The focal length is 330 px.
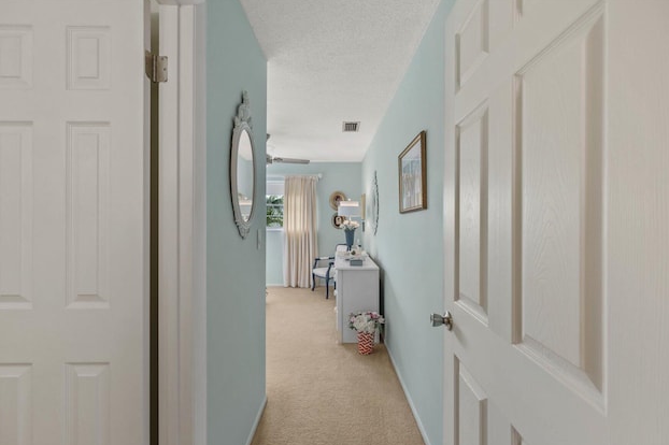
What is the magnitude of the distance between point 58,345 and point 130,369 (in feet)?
0.77

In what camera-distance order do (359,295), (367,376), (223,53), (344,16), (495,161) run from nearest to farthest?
(495,161), (223,53), (344,16), (367,376), (359,295)

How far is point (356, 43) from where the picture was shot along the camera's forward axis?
7.00 feet

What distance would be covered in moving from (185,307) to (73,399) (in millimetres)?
443

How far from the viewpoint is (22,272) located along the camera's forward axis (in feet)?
3.51

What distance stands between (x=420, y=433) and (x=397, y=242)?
1422 millimetres

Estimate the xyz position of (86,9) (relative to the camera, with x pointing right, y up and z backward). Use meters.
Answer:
(-0.79, 0.68, -1.07)

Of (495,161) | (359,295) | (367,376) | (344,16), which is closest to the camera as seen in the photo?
(495,161)

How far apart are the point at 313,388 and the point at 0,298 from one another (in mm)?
2038

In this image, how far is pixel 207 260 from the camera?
1250 millimetres

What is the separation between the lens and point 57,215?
1.07m

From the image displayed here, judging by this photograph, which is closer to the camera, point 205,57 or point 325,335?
point 205,57

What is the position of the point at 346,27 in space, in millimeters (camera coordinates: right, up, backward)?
(73, 1141, -1953)

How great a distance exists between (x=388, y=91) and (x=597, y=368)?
2.82 meters

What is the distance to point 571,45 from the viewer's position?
549 millimetres

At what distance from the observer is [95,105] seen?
1.08m

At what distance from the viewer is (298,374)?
2797 millimetres

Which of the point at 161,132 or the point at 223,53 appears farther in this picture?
the point at 223,53

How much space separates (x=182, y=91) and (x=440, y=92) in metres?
1.20

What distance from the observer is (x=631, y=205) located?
0.44 meters

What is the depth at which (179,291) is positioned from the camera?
3.70ft

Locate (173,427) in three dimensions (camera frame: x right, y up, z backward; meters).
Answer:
(-0.54, -0.69, -1.12)

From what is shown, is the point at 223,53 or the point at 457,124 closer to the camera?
the point at 457,124
